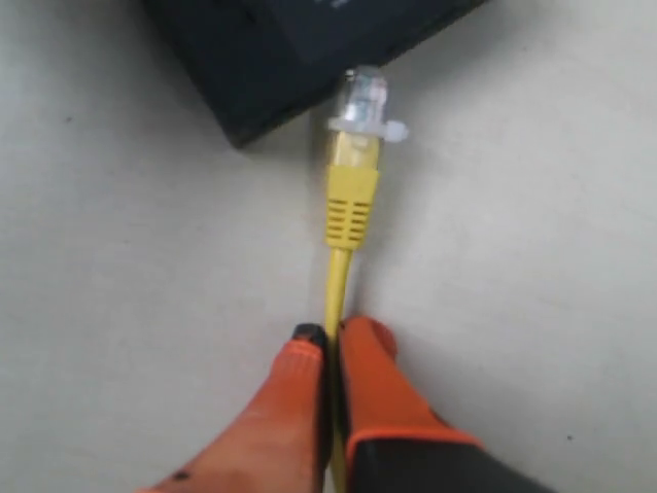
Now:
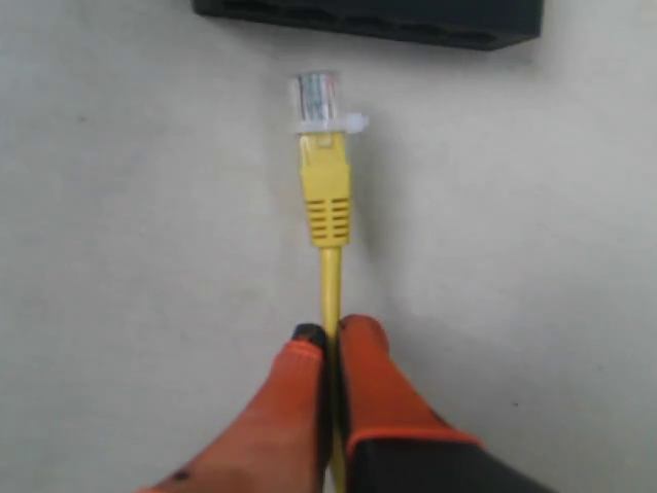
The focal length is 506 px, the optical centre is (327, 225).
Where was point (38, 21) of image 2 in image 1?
[41, 21]
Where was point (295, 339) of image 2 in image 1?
on the gripper
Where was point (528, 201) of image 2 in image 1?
[570, 194]
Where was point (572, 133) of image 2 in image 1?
[610, 119]
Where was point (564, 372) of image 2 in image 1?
[637, 399]
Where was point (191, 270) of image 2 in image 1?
[193, 276]
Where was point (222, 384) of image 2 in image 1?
[230, 411]
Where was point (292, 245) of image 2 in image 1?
[305, 247]
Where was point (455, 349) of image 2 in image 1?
[501, 370]
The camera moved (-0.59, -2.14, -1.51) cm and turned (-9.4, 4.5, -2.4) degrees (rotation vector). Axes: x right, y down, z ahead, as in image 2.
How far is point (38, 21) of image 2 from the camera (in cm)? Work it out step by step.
Match in image 1: (41, 21)
Lens distortion: small
With the camera's turn undone = (41, 21) rotated by (9.4, -4.5, 2.4) degrees = (-32, -113)
Disparity in y = -113 − 21 = -134 px
Pixels from centre = -113 − 225 = -338 px
Depth = (focal length × move down − pixels from centre × move ahead) / disparity = (506 × (-2.14) − (-338) × (-1.51)) / (-134) = (-1082.84 − 510.38) / (-134) = -1593.22 / (-134) = 11.9 cm
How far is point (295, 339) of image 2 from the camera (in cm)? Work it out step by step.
Match in image 1: it moves with the camera, so can't triangulate
Estimated depth ≈ 10.6 cm
